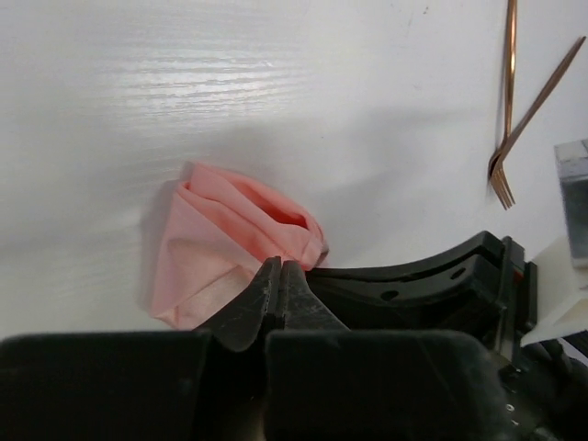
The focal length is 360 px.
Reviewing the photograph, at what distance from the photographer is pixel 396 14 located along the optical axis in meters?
0.235

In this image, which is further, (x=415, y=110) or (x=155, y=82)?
(x=415, y=110)

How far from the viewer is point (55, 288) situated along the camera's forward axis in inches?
6.32

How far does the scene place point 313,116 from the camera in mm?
219

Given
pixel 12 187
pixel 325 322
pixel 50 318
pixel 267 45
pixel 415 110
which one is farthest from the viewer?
pixel 415 110

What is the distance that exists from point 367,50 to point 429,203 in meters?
0.152

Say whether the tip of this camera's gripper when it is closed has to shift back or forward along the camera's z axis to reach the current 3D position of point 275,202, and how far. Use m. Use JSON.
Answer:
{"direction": "forward", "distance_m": 0.050}

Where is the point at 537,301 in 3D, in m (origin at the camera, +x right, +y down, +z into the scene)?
(0.094, 0.030, 0.138)

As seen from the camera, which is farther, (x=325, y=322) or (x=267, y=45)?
(x=267, y=45)

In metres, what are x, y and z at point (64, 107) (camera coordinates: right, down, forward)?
(-0.093, -0.048, 0.143)

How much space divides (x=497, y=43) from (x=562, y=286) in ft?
0.893

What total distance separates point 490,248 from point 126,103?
172 mm

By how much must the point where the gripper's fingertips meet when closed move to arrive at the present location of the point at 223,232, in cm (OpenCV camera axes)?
(-3.0, -1.3, 2.8)

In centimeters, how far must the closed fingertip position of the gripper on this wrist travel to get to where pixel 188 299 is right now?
6.6

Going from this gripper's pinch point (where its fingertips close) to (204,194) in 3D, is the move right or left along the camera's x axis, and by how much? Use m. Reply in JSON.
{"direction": "left", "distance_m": 0.041}

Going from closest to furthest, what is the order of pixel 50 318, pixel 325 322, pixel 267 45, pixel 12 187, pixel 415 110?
pixel 325 322 < pixel 12 187 < pixel 50 318 < pixel 267 45 < pixel 415 110

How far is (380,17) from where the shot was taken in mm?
228

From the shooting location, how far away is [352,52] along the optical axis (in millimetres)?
223

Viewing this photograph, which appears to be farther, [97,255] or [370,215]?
[370,215]

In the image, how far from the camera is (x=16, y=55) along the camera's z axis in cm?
13.0

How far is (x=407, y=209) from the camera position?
1.004 ft

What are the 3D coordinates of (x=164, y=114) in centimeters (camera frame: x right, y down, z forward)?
(-6.2, -5.2, 16.7)

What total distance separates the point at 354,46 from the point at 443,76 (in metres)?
0.102

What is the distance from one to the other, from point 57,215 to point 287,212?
0.109 m

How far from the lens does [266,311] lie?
8.9 cm

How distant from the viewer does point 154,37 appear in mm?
155

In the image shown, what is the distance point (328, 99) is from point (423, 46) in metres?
0.097
